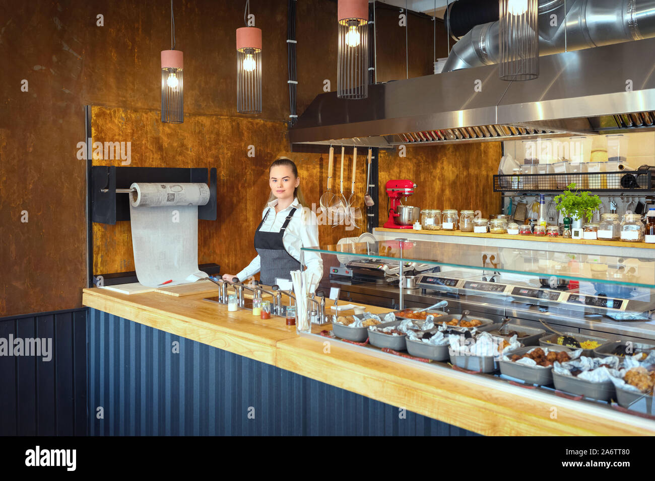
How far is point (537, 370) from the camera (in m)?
1.612
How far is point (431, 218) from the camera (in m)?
5.109
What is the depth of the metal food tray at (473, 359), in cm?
172.5
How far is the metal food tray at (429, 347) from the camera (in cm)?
184.7
